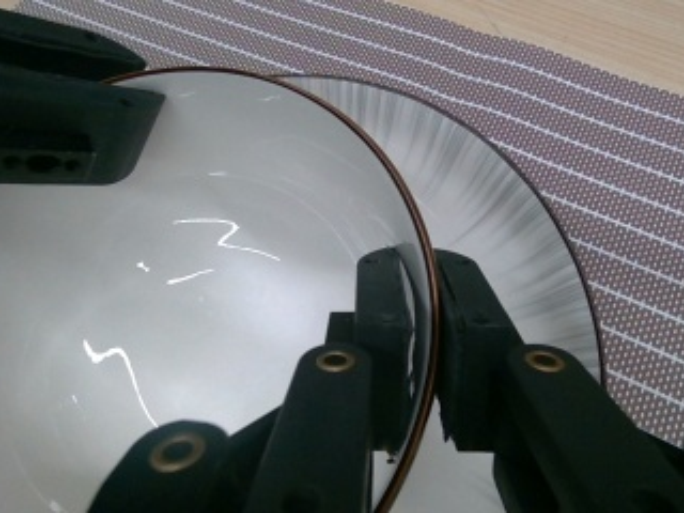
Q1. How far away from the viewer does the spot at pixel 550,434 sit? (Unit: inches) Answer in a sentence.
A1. The camera sees the spot at pixel 550,434 at a depth of 2.0 in.

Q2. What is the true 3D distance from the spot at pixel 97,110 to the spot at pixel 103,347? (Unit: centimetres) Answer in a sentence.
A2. The distance of the spot at pixel 97,110 from the spot at pixel 103,347 is about 7.6 cm.

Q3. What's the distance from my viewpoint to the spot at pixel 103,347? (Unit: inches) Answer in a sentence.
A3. Looking through the camera, the spot at pixel 103,347 is about 5.6 in away.

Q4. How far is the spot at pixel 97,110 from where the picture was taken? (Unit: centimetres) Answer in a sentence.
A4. The spot at pixel 97,110 is at a depth of 9.7 cm.

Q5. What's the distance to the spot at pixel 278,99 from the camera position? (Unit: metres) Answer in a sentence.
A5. The camera is separated from the spot at pixel 278,99 by 0.089 m.

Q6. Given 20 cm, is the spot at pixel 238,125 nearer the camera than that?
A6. yes

